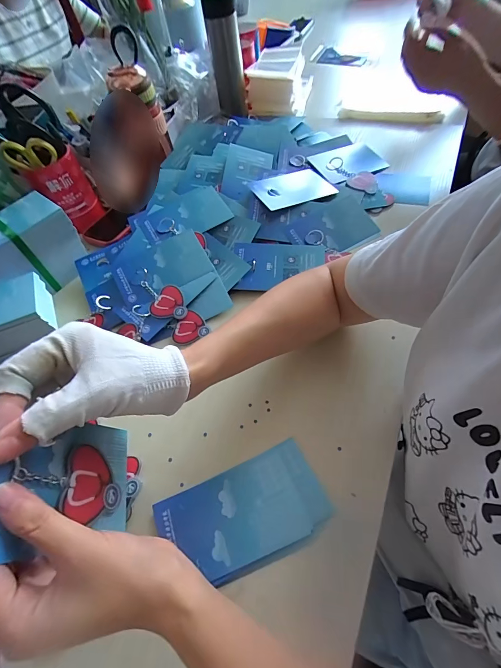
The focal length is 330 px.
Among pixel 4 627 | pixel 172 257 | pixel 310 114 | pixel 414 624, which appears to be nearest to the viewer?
pixel 4 627

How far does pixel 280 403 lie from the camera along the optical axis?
375 mm

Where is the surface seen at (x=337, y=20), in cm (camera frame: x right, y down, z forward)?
(39.8, -143.1, 148.5)

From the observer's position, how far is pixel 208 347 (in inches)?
10.37

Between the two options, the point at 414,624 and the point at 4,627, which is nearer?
the point at 4,627

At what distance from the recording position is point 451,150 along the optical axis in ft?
2.359

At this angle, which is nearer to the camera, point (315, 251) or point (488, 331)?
point (488, 331)

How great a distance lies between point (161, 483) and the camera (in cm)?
33.9

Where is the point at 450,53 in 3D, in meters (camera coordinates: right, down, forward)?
(0.306, -0.429, 0.497)

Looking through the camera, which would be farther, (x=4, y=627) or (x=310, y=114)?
(x=310, y=114)

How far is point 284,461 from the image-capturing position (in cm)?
32.7

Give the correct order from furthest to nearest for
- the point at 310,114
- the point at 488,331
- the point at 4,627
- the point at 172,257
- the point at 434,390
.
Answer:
the point at 310,114 > the point at 172,257 > the point at 434,390 > the point at 488,331 > the point at 4,627

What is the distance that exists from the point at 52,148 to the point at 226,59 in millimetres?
492

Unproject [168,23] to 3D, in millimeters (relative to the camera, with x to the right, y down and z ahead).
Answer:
(-185, -702, 736)

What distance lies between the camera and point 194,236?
49.5 centimetres

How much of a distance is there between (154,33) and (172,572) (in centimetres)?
99.8

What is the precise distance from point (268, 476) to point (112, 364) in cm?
19.7

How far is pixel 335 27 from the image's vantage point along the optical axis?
1495mm

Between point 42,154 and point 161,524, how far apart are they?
574 millimetres

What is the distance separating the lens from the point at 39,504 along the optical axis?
0.584 feet

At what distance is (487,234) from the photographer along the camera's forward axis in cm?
21.1

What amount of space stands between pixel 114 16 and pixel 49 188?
19.27 inches

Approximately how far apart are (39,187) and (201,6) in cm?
51.5
